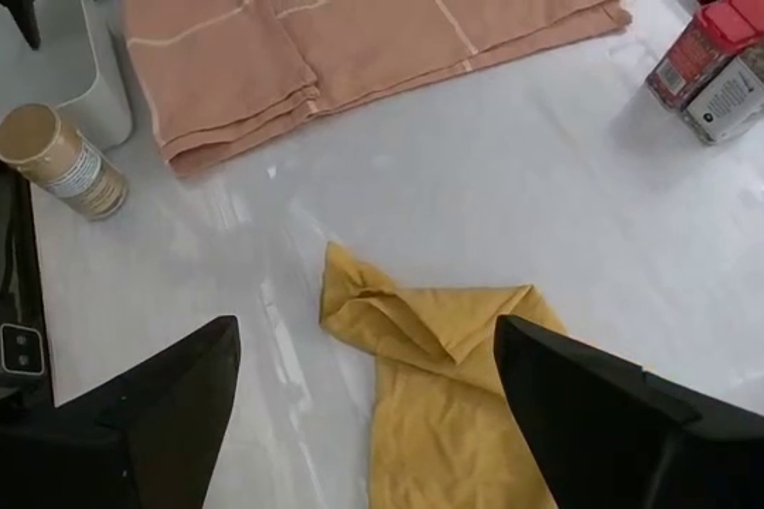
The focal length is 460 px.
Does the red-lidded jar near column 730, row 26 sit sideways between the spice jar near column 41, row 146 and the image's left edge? No.
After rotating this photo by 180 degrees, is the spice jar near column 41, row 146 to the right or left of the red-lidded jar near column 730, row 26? Right.
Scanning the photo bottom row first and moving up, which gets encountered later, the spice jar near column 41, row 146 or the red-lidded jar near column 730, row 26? The red-lidded jar.
